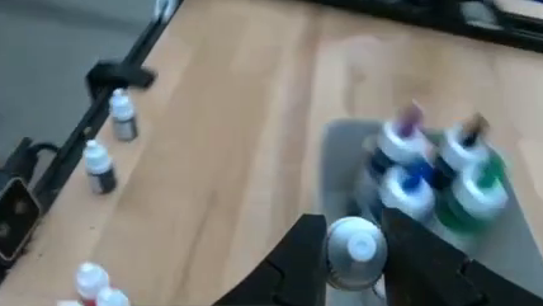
Input: camera to the spot at pixel (353,122) distance pls
Give it in cm. Digits only.
Output: 29.9
Input: Figure out the depth difference between the spot at pixel (19,26) and the closer white-capped small bottle at pixel (354,246)
Give it in cm. Digits only.
Output: 157.8
Input: From this vantage point, how far off is the spot at pixel (416,31), in cm? Digits only.
Output: 56.3
Input: Compute the depth of the spot at pixel (171,104) in camera coordinates. Give it in cm. Digits only.
Output: 41.1
Input: What's the distance to the spot at pixel (382,83) from the camera position, in cm? Digits only.
Output: 47.1
Input: Who is nearer to the camera, the spot at pixel (428,150) or the spot at pixel (183,158)?
Output: spot at pixel (428,150)
